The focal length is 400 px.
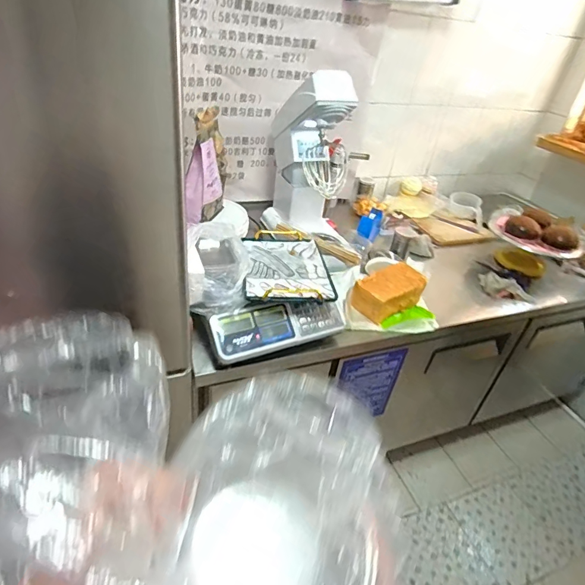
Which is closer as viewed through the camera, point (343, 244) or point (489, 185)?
point (343, 244)

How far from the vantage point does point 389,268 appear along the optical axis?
114.4 cm

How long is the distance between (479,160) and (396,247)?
90.4 cm

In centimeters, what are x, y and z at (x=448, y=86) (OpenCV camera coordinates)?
(65.9, -87.5, 168.4)

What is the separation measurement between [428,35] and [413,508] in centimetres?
173.1

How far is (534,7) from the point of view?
152.9cm

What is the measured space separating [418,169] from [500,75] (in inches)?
19.89

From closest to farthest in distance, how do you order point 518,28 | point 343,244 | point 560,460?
point 343,244
point 518,28
point 560,460

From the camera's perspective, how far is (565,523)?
147.7 cm

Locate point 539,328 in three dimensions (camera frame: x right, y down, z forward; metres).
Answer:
(0.816, 0.116, 1.358)

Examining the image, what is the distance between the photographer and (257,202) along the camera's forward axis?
4.956ft

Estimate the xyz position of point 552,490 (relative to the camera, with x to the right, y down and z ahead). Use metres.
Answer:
(1.004, 0.760, 1.614)

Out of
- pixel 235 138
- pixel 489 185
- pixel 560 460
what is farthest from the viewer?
pixel 489 185

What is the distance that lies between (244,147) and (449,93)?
3.094ft

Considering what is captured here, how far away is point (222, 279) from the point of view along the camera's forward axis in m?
0.91

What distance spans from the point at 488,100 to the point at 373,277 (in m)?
1.23

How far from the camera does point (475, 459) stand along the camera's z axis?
1.65m

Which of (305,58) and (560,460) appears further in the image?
(560,460)

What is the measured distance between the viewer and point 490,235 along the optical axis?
1.53 m

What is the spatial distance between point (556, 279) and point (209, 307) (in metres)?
1.23

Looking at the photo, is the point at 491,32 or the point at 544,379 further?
the point at 544,379

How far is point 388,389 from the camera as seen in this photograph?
1.22 metres

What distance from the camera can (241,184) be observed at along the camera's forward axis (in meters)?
1.50
